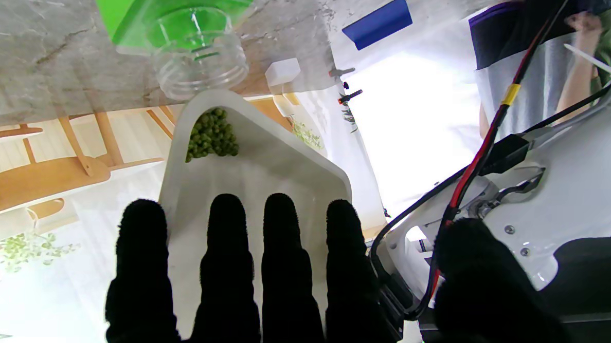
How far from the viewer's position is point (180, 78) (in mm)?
137

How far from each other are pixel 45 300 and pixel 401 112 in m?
1.223

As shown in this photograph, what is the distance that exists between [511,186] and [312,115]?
0.737 metres

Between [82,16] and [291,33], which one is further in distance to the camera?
[291,33]

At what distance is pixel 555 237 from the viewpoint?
0.214 meters

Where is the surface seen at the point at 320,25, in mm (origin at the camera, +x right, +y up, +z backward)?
(25, 248, -483)

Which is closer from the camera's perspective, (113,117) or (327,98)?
(113,117)

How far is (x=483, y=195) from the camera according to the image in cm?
24.0

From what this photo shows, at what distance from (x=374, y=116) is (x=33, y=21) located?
1.137m

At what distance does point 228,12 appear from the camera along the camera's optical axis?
0.144 m

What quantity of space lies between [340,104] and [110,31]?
999mm

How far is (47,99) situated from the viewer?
14.77 inches

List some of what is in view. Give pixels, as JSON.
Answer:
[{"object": "green beans", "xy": [211, 138]}]

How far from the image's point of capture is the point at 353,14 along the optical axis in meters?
0.484

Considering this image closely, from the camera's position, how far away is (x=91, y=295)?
14.56 inches

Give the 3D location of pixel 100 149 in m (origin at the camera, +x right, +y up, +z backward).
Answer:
(-0.350, 0.038, -0.466)

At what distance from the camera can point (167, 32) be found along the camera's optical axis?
0.131 m

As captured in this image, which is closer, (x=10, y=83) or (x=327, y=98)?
(x=10, y=83)
